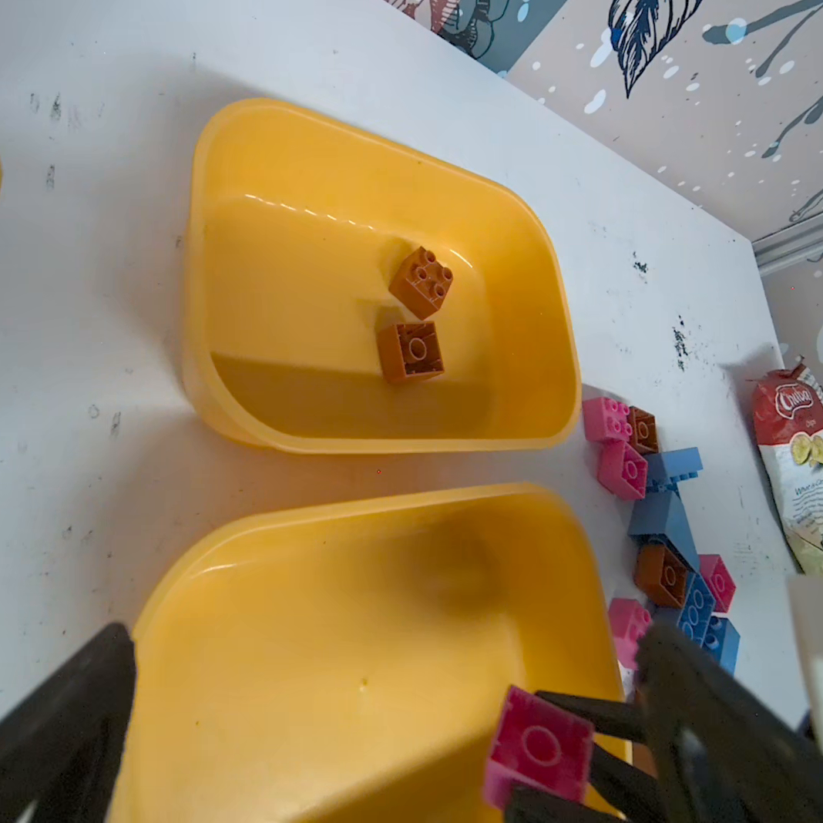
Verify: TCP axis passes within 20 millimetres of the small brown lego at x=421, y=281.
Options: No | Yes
No
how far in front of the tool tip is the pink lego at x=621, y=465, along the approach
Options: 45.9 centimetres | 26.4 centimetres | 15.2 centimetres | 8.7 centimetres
26.4 centimetres
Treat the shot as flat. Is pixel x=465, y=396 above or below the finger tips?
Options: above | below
above
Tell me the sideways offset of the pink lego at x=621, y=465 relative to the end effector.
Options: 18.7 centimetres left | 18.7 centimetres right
18.7 centimetres right
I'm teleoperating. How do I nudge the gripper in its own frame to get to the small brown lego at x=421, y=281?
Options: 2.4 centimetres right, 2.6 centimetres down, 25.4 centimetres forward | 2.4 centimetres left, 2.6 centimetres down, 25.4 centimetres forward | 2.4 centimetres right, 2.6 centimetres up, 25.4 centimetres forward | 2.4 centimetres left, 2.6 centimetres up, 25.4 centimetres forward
2.4 centimetres right, 2.6 centimetres down, 25.4 centimetres forward
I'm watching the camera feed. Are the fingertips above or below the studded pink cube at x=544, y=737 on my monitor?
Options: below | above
above
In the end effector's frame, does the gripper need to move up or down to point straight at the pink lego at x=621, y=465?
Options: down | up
down
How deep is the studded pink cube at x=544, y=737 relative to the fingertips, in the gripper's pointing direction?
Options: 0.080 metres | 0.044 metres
0.044 metres
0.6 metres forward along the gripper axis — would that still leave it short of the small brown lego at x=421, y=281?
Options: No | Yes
No
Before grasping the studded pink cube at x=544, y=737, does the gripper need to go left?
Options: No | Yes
No
